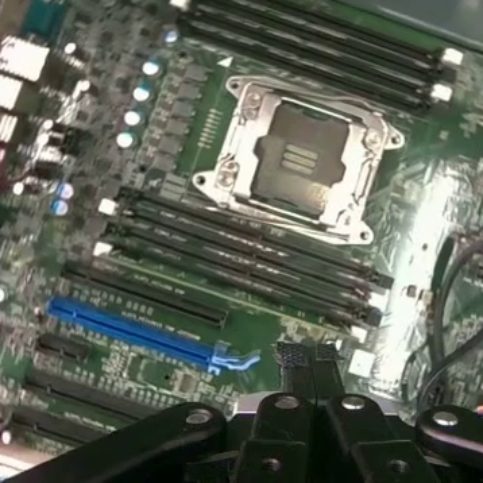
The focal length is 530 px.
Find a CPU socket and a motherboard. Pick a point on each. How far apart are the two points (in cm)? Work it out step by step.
CPU socket: at (302, 151), depth ≈ 29.5 cm
Motherboard: at (239, 165), depth ≈ 29.1 cm
Difference across the image ≈ 3.6 cm
Depth difference = 29.5 − 29.1 = 0.4 cm
Straight-line distance = √(difference across the image² + depth difference²) = √(3.6² + 0.4²) = 3.6 cm
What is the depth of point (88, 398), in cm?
28.6
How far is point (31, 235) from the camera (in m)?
0.290
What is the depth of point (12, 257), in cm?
29.0
